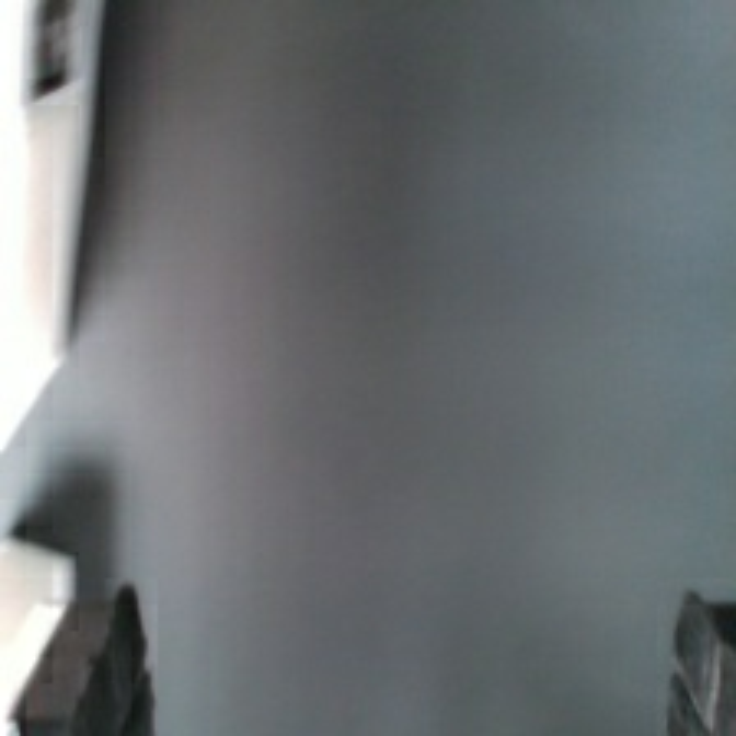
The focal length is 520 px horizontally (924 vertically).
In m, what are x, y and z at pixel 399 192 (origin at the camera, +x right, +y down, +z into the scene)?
(0.008, -0.030, 0.160)

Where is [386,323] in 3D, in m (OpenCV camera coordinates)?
(0.004, -0.007, 0.169)

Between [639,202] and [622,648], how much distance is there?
95 millimetres

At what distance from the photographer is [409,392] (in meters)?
0.174

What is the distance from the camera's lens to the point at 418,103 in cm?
15.5

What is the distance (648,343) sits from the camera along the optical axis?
0.171m

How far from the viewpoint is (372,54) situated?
0.152 m

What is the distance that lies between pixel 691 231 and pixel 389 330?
0.316ft

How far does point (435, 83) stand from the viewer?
154 millimetres

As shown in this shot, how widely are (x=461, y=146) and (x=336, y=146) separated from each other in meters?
0.038

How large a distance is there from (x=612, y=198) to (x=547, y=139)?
0.024 meters

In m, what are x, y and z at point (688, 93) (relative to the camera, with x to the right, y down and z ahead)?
(0.094, -0.045, 0.155)

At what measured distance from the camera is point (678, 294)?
0.550 feet

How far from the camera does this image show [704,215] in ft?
0.533

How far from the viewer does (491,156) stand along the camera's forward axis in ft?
0.519

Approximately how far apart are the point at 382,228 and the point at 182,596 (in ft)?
0.349

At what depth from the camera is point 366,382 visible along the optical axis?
173mm

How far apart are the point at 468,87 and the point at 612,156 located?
46 mm
